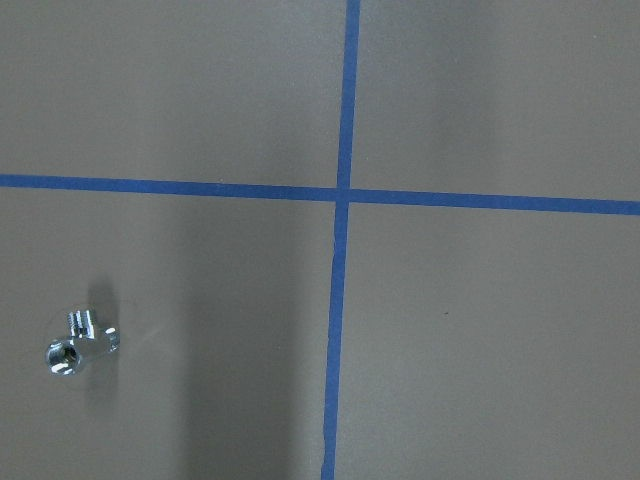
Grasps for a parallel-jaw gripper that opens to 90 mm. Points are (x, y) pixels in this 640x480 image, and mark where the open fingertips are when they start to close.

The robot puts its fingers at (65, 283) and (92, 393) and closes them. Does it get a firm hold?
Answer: Yes

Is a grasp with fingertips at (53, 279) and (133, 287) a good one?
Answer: No

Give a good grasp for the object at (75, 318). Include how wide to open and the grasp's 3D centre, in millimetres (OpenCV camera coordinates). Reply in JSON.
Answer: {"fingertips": [[46, 338], [126, 346]], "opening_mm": 60, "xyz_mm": [-169, 75, 332]}

